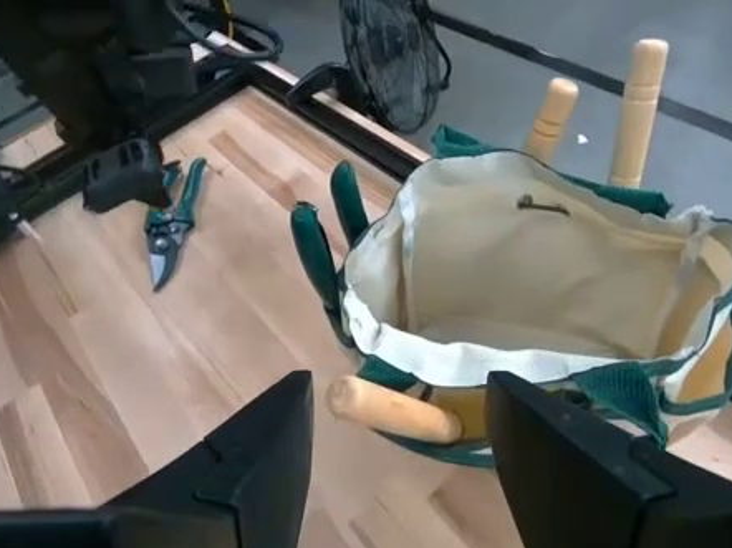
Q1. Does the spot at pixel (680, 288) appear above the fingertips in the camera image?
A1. yes

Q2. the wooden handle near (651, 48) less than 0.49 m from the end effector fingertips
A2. yes

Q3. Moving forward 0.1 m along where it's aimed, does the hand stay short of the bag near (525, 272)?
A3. yes

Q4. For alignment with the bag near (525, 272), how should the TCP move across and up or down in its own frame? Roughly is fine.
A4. right 0.10 m; down 0.05 m

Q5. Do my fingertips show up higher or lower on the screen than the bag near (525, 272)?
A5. lower

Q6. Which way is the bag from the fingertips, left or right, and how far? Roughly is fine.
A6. right 0.10 m

